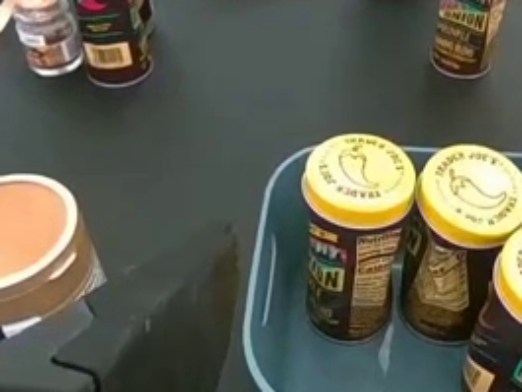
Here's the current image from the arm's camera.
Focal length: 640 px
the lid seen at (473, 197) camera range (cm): 27.8
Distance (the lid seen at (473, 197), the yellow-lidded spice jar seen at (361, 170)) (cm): 5.0
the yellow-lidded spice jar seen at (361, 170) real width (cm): 4.1
